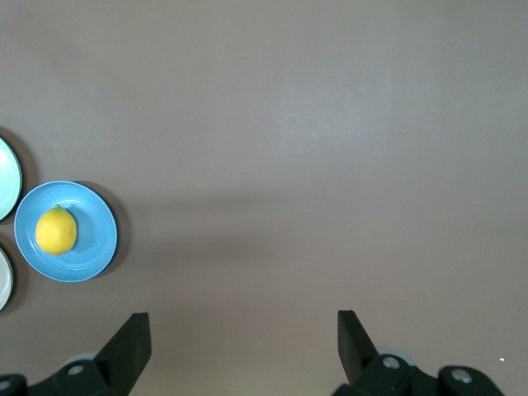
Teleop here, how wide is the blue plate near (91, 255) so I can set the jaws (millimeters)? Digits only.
201
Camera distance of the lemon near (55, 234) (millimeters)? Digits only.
569
